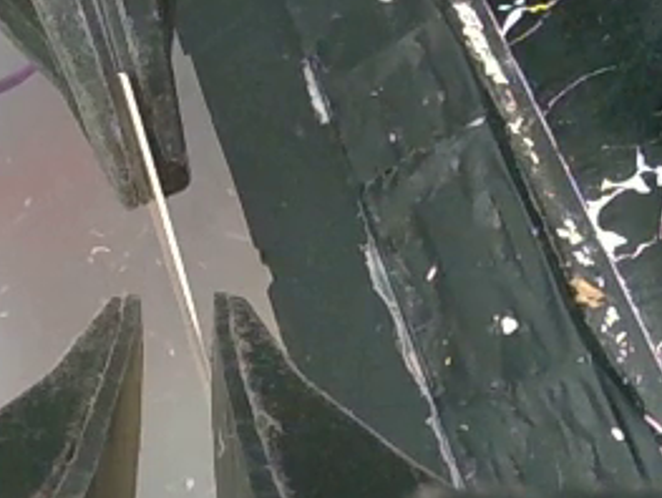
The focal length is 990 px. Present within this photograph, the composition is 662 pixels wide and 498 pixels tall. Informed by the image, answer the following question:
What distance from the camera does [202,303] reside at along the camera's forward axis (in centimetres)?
45.8

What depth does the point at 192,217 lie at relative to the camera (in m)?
0.465

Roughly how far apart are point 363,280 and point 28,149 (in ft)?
0.749

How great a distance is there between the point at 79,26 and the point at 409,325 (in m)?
0.270

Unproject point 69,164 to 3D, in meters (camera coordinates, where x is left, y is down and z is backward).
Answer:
(0.140, -0.045, -0.515)

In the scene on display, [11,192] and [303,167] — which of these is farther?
[11,192]

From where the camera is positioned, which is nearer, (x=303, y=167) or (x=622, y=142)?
(x=622, y=142)

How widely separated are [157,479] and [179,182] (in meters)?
0.327

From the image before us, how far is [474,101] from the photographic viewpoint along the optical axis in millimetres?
396

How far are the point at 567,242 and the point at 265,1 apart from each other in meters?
0.179

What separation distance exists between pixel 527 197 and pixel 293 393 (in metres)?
0.292

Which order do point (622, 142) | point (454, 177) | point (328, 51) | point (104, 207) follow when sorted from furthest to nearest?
1. point (104, 207)
2. point (328, 51)
3. point (454, 177)
4. point (622, 142)

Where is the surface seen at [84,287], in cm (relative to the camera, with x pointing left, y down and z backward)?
(12.8, 2.0, -50.1)

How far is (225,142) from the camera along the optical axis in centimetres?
45.9

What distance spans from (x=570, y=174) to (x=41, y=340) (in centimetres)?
29.0

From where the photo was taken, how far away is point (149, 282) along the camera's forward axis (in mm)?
477

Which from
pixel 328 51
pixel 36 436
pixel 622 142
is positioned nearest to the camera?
pixel 36 436

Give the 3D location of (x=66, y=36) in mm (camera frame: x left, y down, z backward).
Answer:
(42, -34, -151)

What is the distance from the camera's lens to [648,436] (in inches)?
13.97

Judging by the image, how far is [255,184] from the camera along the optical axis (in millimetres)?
447

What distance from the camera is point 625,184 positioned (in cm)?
36.2

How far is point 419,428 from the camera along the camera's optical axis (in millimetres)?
394
